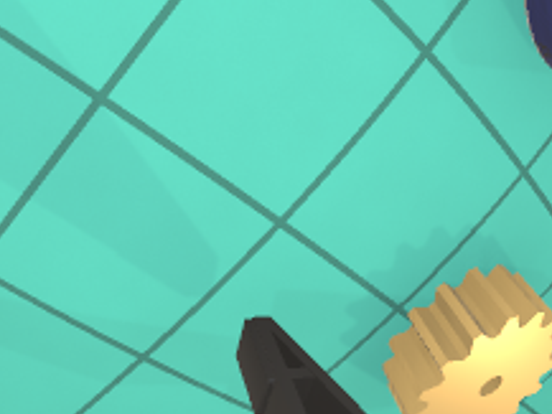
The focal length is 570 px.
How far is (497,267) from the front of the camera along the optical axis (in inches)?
6.76

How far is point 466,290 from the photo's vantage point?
0.17 metres

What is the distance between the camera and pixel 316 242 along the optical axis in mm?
146

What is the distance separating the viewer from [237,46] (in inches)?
4.49

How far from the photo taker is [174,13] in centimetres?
10.7

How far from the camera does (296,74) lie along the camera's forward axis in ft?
0.40

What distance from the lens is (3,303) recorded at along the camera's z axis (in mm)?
129

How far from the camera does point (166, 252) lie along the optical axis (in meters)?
0.13

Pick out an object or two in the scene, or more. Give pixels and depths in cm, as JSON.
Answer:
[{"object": "gear", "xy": [469, 354], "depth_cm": 15.2}]
